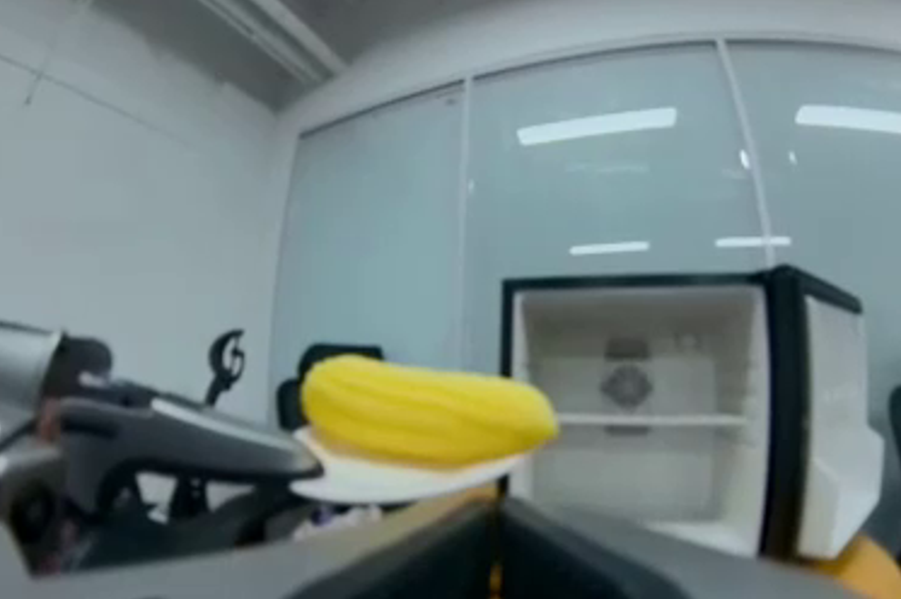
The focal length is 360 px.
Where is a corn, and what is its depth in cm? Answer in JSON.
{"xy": [375, 409], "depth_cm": 17.9}
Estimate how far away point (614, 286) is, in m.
0.494
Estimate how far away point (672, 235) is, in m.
1.066
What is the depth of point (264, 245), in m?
1.768
